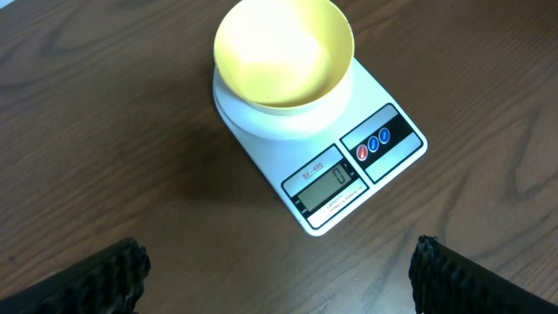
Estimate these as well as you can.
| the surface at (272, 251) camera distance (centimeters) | 27 |
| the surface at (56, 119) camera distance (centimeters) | 32 |
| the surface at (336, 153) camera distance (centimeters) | 28 |
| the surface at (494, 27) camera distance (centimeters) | 33 |
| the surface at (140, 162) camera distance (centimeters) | 30 |
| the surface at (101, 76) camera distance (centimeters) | 33 |
